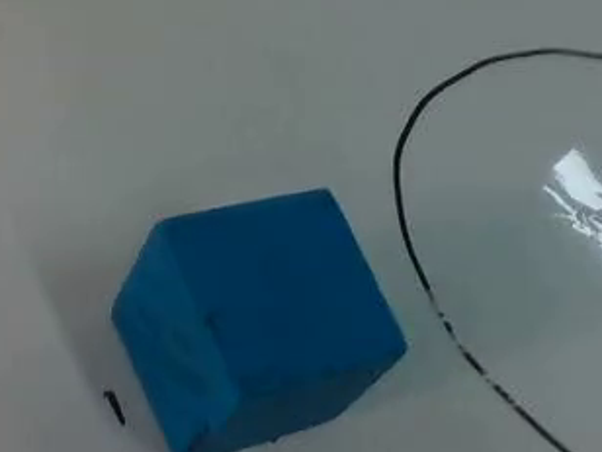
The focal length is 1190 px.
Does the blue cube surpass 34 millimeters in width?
yep

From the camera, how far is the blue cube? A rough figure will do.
281 millimeters

